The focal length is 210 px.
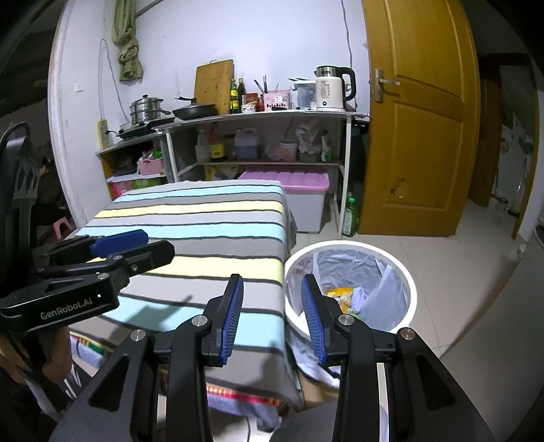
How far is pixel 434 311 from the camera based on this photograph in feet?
2.324

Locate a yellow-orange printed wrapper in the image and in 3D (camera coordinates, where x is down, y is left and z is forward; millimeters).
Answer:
[340, 293], at (145, -155, 434)

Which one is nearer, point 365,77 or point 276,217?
point 276,217

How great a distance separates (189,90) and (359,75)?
1.252 m

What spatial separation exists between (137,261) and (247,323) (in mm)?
155

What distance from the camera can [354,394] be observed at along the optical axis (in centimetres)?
4.4

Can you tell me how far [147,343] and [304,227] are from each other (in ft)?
4.071

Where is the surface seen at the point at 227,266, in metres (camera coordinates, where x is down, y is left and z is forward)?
(0.058, 0.066, 0.314)

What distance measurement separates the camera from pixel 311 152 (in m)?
1.237

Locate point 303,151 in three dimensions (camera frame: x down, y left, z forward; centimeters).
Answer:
(-48.7, -20.6, 125.5)

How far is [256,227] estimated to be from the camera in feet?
1.328

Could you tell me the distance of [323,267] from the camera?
0.442 metres

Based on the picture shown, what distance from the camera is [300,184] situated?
3.703ft

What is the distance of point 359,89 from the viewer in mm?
1089

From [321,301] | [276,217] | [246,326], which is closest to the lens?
[321,301]

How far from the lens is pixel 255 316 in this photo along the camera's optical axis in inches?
9.27

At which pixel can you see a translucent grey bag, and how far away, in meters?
[386, 297], 0.355 meters

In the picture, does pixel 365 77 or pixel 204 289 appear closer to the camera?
pixel 204 289

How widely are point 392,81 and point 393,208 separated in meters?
0.743
